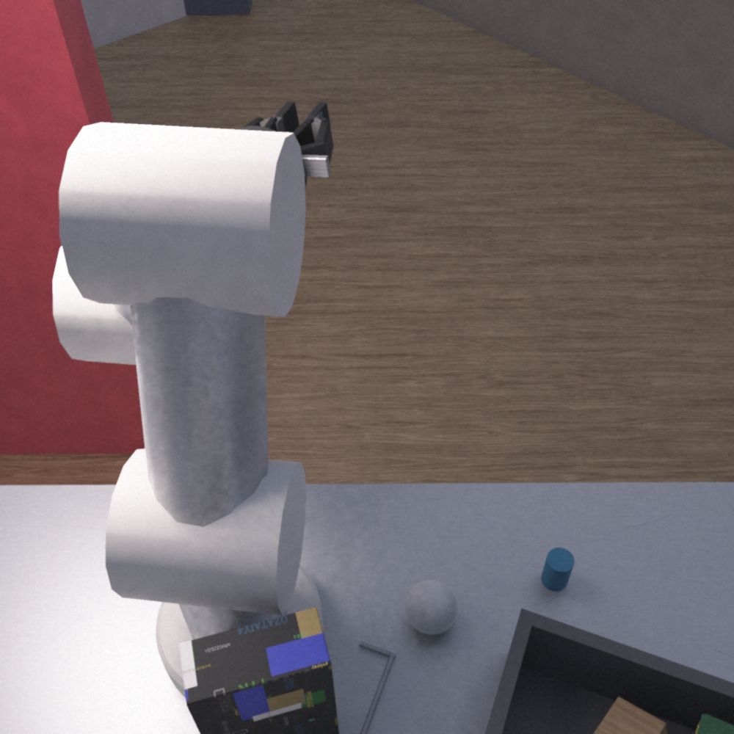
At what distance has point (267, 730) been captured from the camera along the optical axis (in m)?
0.520

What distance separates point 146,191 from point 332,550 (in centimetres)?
41.2

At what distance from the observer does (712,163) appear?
2614 mm

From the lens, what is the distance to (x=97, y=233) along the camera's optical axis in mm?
413

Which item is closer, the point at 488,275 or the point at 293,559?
the point at 293,559

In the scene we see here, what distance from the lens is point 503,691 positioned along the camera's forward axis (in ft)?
1.852

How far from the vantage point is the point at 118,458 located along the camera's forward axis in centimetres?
185.2

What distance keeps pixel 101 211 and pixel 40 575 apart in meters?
0.427

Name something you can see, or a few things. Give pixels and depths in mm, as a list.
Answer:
- cylinder (557, 569): 672 mm

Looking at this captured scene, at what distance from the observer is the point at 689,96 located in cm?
269.2

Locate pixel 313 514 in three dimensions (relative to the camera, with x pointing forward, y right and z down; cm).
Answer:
(75.1, -5.0, 13.6)

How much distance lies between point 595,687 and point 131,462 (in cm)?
39.0

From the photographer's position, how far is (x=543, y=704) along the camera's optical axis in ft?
2.063

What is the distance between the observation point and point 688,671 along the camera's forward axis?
1.877 feet

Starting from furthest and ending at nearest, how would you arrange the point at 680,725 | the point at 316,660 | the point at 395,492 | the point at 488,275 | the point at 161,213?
the point at 488,275
the point at 395,492
the point at 680,725
the point at 316,660
the point at 161,213

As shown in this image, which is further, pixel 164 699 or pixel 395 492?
pixel 395 492

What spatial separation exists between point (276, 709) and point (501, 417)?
147.0cm

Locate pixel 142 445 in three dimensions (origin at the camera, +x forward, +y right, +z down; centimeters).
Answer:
(183.3, -50.7, 17.8)
